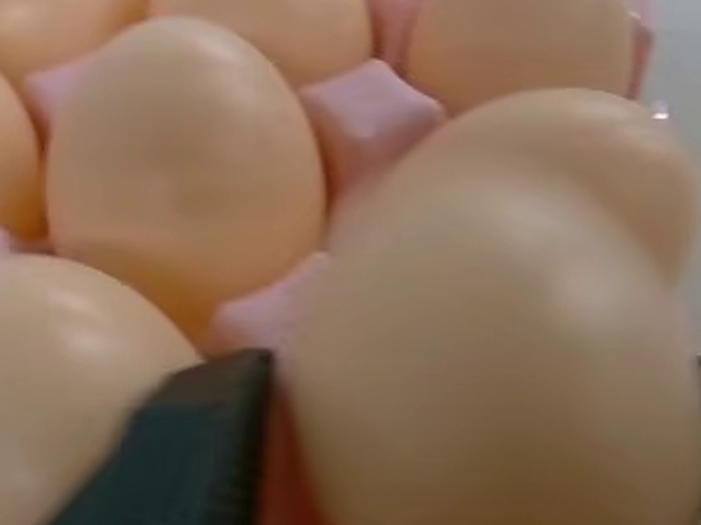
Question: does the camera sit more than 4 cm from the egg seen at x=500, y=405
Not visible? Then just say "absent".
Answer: Yes.

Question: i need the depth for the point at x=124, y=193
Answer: 11.9 cm.

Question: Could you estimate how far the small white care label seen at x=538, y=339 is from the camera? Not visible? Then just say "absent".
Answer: absent

